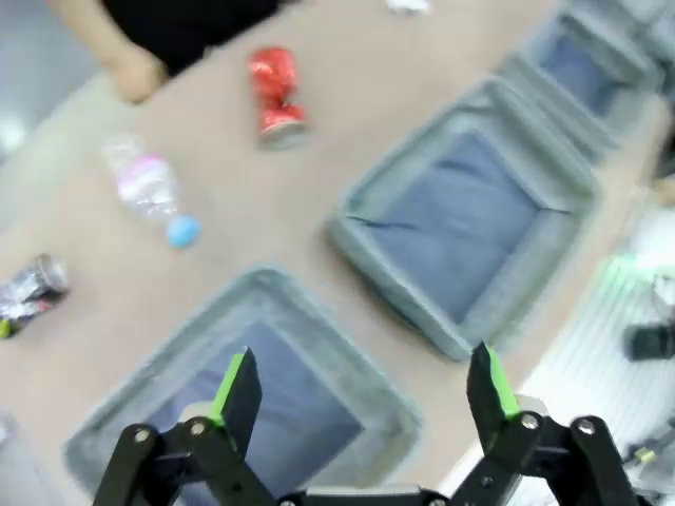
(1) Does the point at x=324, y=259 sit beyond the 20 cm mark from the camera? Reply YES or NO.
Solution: YES.
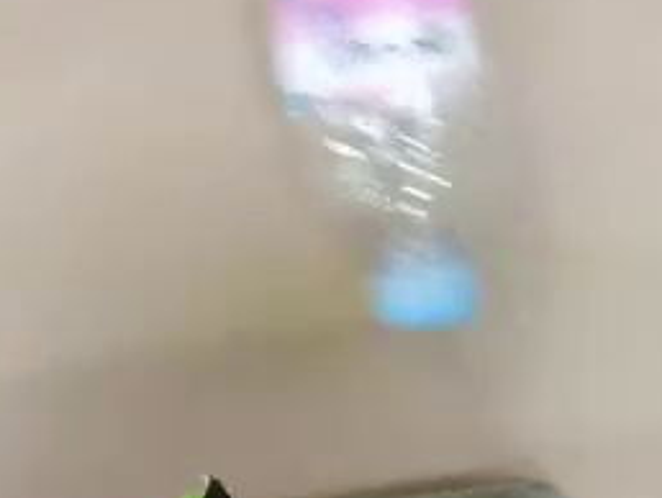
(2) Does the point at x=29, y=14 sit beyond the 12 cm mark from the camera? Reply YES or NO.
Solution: YES.
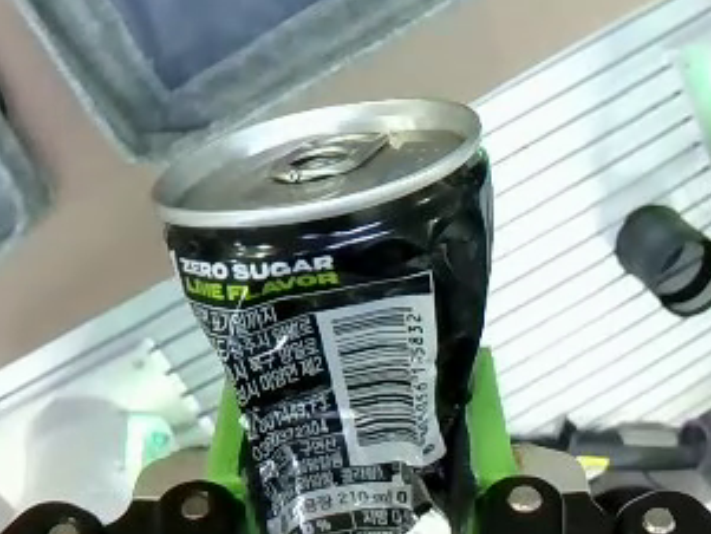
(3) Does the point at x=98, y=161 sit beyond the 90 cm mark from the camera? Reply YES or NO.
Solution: NO.
